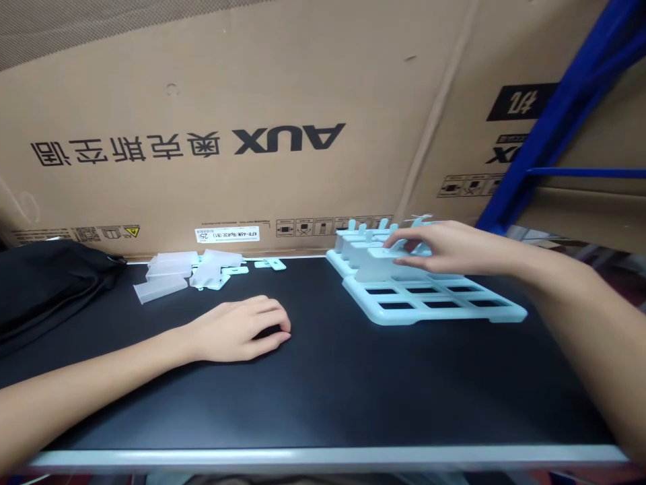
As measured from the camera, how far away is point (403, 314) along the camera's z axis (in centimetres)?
35.6

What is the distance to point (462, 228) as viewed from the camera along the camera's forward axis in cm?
30.7

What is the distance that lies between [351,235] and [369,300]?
0.172 meters

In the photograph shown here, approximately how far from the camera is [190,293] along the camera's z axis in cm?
33.3

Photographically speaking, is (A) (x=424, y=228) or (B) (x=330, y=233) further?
(B) (x=330, y=233)

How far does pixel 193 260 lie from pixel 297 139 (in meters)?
0.371

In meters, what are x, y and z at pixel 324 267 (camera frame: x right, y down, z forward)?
(0.000, 0.071, 0.496)

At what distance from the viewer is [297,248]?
0.510 m

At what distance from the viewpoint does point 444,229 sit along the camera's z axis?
306 mm

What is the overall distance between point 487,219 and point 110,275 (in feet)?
2.685

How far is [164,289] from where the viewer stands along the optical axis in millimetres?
310

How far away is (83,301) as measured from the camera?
251mm

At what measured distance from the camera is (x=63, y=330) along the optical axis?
0.658 ft

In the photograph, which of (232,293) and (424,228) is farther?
(232,293)

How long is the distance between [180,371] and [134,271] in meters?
0.303

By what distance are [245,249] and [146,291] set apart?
0.771ft

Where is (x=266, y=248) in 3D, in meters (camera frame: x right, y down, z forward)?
(-0.128, 0.019, 0.488)

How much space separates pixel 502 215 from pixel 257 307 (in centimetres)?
58.2

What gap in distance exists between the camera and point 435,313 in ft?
1.207

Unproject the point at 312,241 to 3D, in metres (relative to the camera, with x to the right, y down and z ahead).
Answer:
(-0.026, -0.003, 0.516)
